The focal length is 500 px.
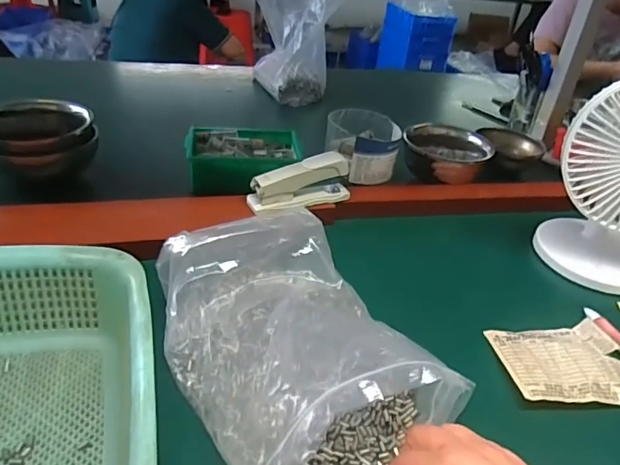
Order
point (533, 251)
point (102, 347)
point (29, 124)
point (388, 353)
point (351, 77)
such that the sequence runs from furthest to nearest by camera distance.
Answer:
point (351, 77)
point (533, 251)
point (29, 124)
point (102, 347)
point (388, 353)

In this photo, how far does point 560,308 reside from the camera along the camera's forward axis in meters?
0.556

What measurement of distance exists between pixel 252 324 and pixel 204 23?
198.3 cm

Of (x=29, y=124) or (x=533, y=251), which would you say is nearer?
(x=29, y=124)

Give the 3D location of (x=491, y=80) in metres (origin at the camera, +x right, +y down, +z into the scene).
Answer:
(0.456, -0.382, 1.226)

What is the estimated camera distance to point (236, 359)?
0.388 m

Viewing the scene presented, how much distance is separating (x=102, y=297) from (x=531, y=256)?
0.473 m

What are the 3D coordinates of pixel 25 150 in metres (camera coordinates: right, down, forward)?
(-0.317, -0.093, 0.566)

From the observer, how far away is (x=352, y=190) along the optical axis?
2.053 ft

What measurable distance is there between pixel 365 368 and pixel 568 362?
0.216 m

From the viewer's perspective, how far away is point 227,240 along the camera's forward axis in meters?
0.435

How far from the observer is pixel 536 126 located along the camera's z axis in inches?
33.75

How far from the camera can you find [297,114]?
0.942m

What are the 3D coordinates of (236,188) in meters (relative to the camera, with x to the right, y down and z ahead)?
(-0.090, -0.055, 0.623)

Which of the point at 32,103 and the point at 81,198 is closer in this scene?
the point at 32,103

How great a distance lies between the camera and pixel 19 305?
38.8 centimetres

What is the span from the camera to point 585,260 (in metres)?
0.569

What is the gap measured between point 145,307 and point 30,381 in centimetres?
11.0

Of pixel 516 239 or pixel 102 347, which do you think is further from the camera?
pixel 516 239

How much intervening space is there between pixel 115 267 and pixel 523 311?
0.444 m

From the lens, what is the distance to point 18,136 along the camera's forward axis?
54.3 cm

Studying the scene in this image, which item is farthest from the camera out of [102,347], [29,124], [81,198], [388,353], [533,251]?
[81,198]

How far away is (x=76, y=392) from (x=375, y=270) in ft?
1.237
